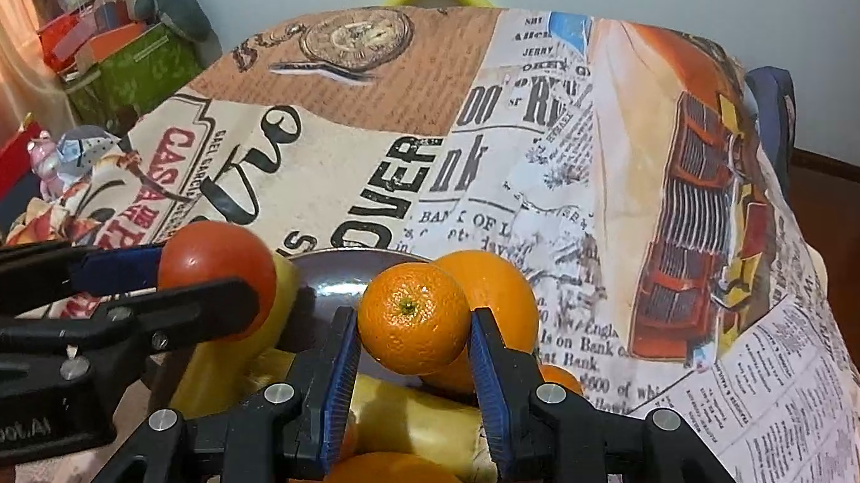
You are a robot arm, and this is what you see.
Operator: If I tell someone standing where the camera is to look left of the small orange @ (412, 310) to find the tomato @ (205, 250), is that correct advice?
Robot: Yes.
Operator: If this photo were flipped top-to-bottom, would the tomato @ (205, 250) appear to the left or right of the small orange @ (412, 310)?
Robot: Left.
